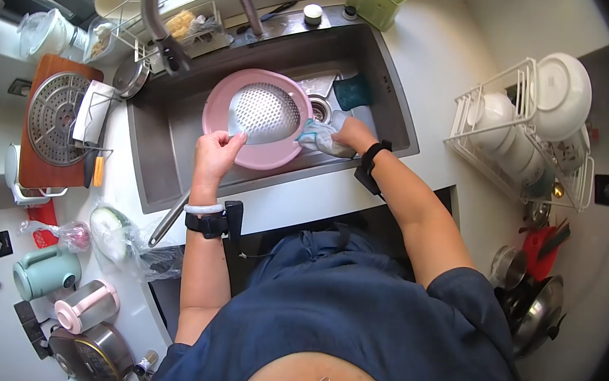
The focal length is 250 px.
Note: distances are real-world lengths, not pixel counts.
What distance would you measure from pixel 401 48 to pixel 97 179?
941 mm

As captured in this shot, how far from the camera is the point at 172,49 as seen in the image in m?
0.298

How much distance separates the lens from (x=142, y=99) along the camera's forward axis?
578 millimetres

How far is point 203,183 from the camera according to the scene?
34.4 cm

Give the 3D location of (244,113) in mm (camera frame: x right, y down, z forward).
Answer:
(-107, -141, 421)

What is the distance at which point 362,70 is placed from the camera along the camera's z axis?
702mm

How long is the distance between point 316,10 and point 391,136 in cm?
38.2

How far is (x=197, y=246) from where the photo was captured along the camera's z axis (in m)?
0.337

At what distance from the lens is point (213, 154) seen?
0.354 meters

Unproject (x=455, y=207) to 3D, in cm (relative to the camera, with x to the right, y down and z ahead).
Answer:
(43.1, 4.7, 59.7)

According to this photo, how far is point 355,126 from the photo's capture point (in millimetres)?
511

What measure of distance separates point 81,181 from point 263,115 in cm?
53.4

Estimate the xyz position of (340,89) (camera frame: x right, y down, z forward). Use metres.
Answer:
(0.126, -0.328, 0.752)

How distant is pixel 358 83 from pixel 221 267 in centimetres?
67.8

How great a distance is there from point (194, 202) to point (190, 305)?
0.544 ft

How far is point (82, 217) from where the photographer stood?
560 mm

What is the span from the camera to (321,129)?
0.648 m
